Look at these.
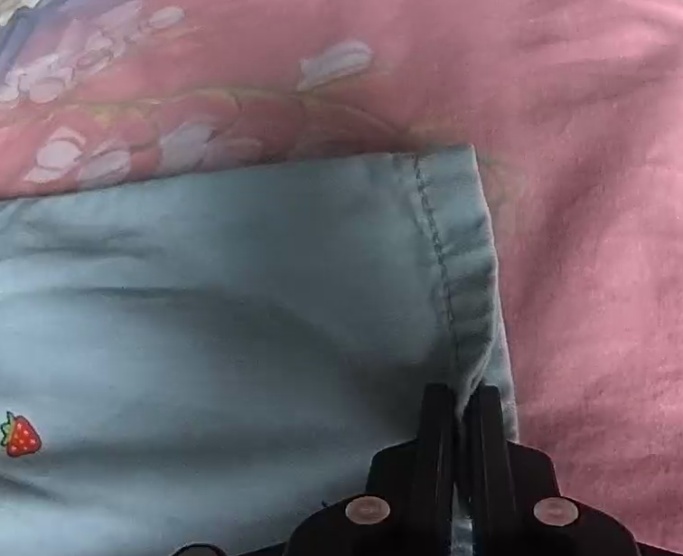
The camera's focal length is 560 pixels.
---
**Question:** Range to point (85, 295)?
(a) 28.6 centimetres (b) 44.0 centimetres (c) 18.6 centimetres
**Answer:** (c)

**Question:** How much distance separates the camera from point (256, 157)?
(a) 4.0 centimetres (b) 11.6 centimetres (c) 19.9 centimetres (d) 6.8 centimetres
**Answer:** (c)

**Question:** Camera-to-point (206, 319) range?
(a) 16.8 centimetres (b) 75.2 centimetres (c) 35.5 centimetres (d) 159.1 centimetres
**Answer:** (a)

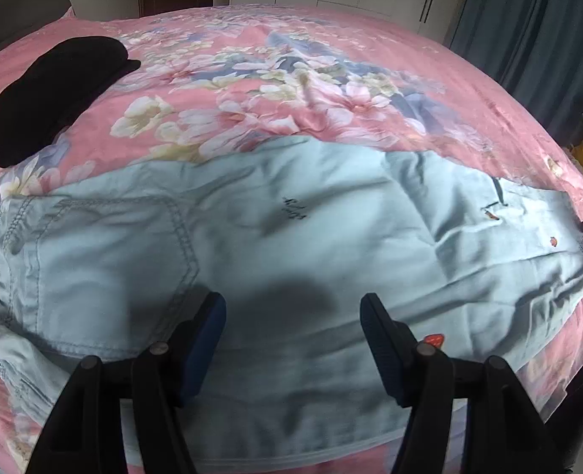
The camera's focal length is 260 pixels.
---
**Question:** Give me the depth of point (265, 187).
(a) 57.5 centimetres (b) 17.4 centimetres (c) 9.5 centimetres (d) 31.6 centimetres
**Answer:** (b)

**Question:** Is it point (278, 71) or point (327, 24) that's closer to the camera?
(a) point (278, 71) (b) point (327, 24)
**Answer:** (a)

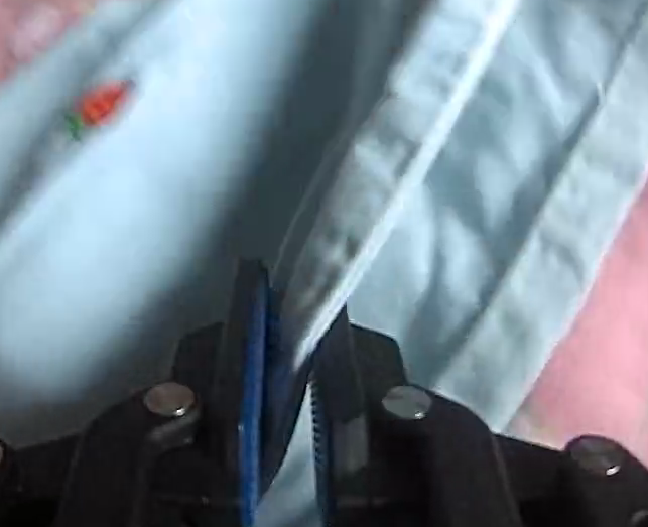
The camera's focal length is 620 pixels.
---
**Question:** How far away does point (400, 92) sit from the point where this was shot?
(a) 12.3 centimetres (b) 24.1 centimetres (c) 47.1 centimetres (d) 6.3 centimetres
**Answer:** (a)

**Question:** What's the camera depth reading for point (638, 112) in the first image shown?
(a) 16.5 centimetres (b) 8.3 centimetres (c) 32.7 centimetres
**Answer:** (a)

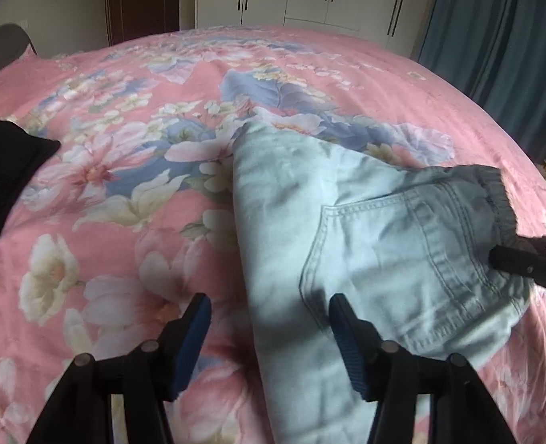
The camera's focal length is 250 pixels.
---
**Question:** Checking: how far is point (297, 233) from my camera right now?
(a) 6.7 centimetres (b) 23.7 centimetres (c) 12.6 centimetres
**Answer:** (c)

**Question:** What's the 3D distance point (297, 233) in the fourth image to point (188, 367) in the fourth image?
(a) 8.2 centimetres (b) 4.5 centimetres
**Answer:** (a)

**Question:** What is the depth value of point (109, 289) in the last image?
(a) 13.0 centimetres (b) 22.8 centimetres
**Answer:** (a)

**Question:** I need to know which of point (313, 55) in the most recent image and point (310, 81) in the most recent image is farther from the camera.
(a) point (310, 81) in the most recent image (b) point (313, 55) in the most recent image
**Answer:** (b)

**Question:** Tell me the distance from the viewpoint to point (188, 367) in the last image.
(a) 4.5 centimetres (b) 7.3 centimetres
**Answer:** (b)

